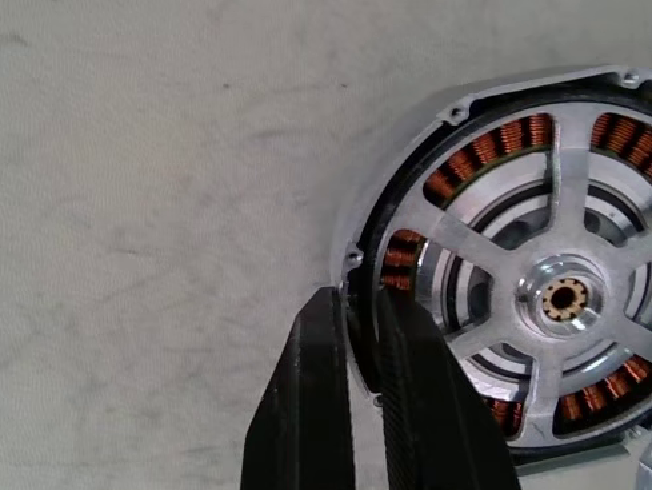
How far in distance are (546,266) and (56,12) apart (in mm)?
110

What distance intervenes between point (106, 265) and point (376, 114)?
0.229ft

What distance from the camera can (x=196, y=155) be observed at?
11.5 centimetres

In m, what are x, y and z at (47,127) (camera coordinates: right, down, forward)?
(-0.060, -0.025, 0.109)

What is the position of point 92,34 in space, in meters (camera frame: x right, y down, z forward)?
(-0.049, -0.044, 0.107)

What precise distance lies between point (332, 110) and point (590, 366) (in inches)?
2.98

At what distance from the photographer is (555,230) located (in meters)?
0.10

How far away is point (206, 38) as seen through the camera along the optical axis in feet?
0.36

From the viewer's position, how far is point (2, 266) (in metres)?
0.11

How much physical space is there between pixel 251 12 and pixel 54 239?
0.217 feet

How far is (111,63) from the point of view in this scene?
0.11 metres

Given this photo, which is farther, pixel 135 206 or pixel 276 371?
pixel 135 206

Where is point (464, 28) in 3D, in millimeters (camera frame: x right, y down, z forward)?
(30, -48, 116)

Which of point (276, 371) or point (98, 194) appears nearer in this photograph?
point (276, 371)

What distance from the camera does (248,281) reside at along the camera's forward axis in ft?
0.40

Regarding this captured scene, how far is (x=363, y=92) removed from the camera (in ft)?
0.38

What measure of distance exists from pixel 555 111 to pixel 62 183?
3.99 inches

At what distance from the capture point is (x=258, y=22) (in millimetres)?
111

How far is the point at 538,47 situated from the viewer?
118 mm

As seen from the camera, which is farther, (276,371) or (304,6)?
(304,6)
